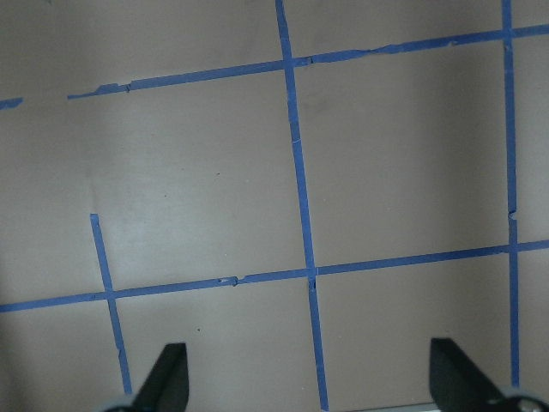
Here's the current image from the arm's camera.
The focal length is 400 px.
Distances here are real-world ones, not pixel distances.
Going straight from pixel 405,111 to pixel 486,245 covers 7.4 inches.
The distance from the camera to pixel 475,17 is 16.8 inches.
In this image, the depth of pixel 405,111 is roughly 17.6 inches.
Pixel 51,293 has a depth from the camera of 19.4 inches.
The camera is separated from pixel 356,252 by 18.7 inches.
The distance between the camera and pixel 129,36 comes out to 17.3 inches.
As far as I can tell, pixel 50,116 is 17.9 inches from the camera.
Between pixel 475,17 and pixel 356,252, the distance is 11.4 inches.
